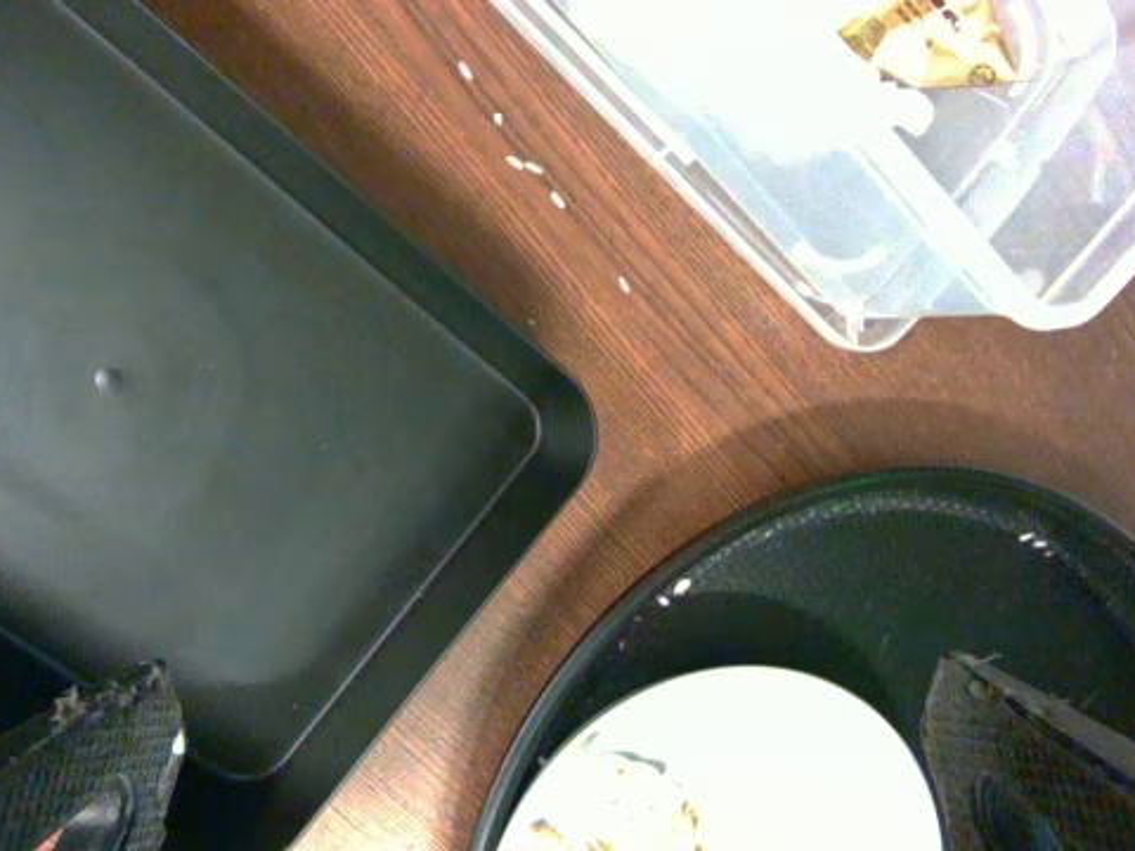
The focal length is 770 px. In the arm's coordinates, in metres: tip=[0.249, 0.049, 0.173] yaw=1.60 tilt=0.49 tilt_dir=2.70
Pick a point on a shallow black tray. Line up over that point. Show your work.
Shallow black tray: at (209, 450)
Going straight down, the gripper lands at: (436, 510)
Error right in the picture: about -0.075 m
Error up in the picture: about 0.022 m
Picture right, in the arm's axes = (cos(yaw), sin(yaw)) = (cos(1.60), sin(1.60)) = (-0.029, 1.000)
Picture up, in the arm's axes = (-sin(yaw), cos(yaw)) = (-1.000, -0.029)
Move = error right * picture right + error up * picture up = -0.075 * (-0.029, 1.000) + 0.022 * (-1.000, -0.029) = (-0.020, -0.076) m
Goal = tip + move = (0.249, 0.049) + (-0.020, -0.076) = (0.229, -0.027) m
Length of the move = sqrt((-0.020)^2 + (-0.076)^2) = 0.079 m
Lined up before the move (within 0.02 m)? 0.079 >= 0.02, so no
